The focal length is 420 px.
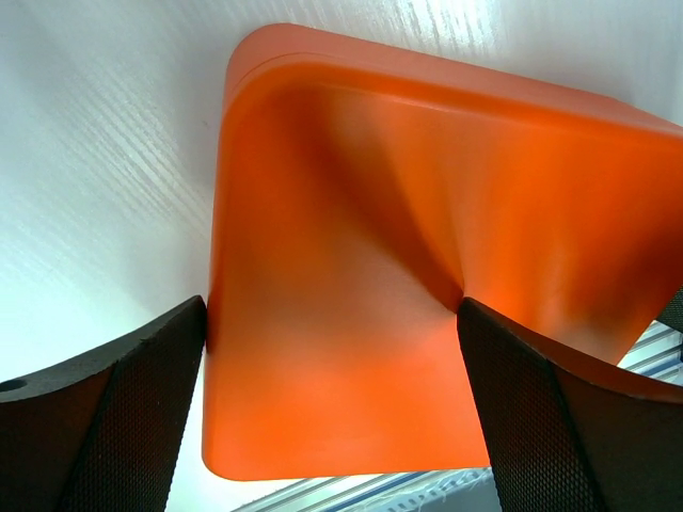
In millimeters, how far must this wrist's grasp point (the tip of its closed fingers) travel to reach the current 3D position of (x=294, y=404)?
41

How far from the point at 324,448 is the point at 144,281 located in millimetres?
110

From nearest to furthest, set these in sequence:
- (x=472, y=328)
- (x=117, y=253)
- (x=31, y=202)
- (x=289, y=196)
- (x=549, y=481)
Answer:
1. (x=549, y=481)
2. (x=289, y=196)
3. (x=472, y=328)
4. (x=31, y=202)
5. (x=117, y=253)

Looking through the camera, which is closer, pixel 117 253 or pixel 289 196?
pixel 289 196

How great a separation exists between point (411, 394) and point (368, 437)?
0.095 feet

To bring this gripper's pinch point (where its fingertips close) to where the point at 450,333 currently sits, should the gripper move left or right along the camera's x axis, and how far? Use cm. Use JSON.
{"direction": "right", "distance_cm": 4.4}

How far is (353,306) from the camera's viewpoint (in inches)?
5.45

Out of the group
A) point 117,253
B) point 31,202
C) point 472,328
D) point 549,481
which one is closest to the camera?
point 549,481

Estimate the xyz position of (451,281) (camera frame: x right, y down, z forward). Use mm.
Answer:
(37, 8, 141)

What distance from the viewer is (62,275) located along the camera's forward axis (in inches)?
7.15

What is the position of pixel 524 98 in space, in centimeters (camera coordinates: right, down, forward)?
(5.3, -4.7, 12.2)

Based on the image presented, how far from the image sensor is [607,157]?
0.420 ft

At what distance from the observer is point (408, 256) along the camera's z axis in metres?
0.132

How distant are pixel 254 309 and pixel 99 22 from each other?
0.337 feet

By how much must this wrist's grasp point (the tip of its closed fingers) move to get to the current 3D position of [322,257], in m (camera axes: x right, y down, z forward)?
(-0.003, -0.018, -0.024)

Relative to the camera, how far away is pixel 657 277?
0.165 metres

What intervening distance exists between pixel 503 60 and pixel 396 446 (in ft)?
0.552

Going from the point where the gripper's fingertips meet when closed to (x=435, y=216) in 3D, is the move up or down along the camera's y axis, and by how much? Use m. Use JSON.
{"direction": "up", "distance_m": 0.031}

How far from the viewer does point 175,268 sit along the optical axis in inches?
7.53

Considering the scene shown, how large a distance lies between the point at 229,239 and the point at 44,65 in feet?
0.291

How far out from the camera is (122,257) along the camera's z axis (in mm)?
182

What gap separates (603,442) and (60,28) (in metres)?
0.178

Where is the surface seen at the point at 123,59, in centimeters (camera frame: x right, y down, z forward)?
(-7.3, -6.6, 13.8)

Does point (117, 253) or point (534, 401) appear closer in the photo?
point (534, 401)

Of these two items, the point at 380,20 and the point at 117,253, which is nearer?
the point at 380,20

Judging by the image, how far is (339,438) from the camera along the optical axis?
175 millimetres

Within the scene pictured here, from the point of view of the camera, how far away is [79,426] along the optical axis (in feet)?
0.248
